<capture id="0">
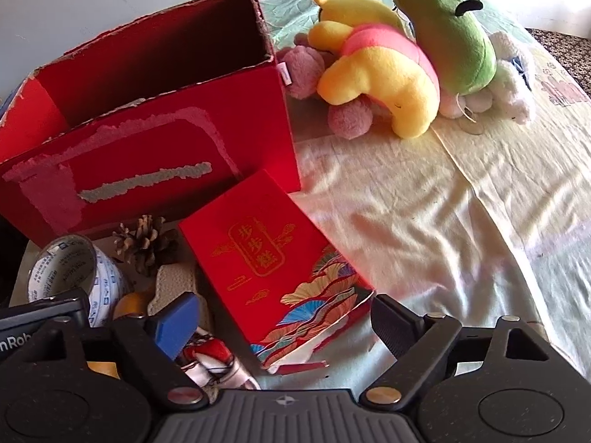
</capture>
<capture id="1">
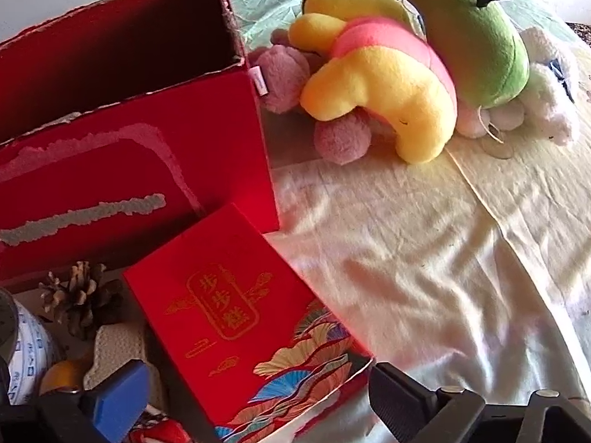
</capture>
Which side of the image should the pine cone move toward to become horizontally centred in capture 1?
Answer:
Right
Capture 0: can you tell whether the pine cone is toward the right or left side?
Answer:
Left
